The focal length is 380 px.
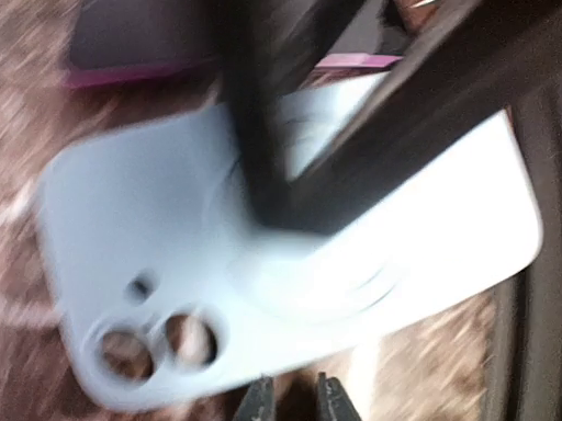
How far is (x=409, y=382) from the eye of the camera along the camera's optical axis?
10.4 centimetres

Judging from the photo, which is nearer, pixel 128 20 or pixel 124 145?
pixel 124 145

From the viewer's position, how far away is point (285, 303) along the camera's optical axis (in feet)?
0.317

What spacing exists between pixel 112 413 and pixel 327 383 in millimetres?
65

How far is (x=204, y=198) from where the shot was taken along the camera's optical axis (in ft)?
0.325

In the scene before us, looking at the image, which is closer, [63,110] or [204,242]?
[204,242]

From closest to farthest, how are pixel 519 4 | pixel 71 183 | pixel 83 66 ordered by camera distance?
pixel 519 4, pixel 71 183, pixel 83 66

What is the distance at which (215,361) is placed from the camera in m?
0.096

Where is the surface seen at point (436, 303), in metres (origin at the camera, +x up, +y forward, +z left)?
(-0.029, 0.107, -0.047)

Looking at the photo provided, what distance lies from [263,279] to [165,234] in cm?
2.8

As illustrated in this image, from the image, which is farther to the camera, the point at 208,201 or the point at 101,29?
the point at 101,29

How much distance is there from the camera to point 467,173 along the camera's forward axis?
0.115m

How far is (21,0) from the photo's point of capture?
0.469ft

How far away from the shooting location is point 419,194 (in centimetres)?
11.2

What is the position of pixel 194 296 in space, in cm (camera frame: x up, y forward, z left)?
(-2.2, 9.3, 2.2)

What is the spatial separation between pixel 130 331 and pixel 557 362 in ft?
0.489

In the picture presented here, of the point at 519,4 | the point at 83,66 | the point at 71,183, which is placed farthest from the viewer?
the point at 83,66

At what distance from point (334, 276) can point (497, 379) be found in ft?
0.238

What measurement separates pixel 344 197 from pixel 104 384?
8.6 cm

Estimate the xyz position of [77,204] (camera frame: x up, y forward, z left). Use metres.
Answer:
(0.001, 0.093, 0.056)

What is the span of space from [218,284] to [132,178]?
37mm

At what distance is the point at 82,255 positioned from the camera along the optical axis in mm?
91

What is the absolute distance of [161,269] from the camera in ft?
0.306
